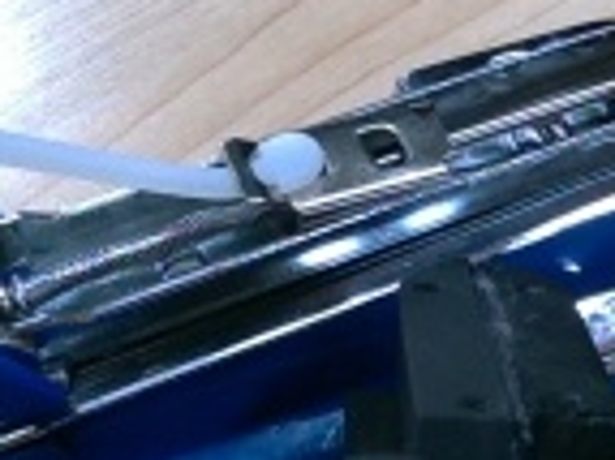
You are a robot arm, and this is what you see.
I'm wondering how far the point at x=466, y=389 is from the point at x=599, y=88. Give it in metres.
Approx. 0.058 m
Please report the distance between the lens and the point at x=458, y=15. Give it in metres.
Approx. 0.174 m
which is nearer, the point at x=148, y=191 or the point at x=92, y=105
The point at x=148, y=191
